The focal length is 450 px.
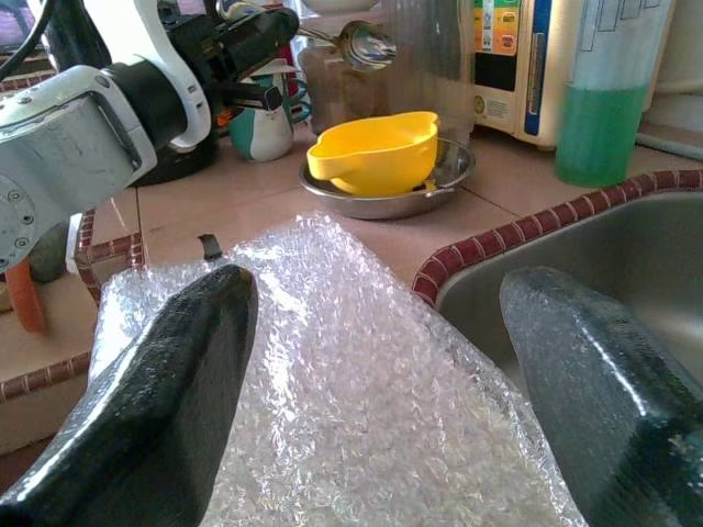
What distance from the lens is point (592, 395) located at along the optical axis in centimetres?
6.6

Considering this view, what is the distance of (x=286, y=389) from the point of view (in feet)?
0.677

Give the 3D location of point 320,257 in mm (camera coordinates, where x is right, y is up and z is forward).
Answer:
(-22, 0, 308)

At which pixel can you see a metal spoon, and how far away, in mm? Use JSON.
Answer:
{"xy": [368, 45], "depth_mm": 457}

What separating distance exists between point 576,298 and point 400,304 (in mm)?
173

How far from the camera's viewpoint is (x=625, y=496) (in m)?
0.060

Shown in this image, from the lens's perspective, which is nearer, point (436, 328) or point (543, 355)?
point (543, 355)

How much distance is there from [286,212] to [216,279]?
1.095 ft

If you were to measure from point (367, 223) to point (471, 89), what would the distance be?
0.212 metres

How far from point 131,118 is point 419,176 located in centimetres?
22.6

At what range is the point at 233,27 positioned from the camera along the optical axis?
26.9cm

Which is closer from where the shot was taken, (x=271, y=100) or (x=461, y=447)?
(x=461, y=447)

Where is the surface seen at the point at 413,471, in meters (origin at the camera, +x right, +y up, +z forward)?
(0.023, -0.080, 0.163)

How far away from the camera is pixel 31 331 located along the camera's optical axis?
44.0 centimetres

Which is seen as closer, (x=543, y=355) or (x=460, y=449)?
(x=543, y=355)

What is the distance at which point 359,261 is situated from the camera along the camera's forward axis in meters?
0.295

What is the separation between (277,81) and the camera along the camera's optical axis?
0.485m

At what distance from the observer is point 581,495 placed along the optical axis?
2.78 inches
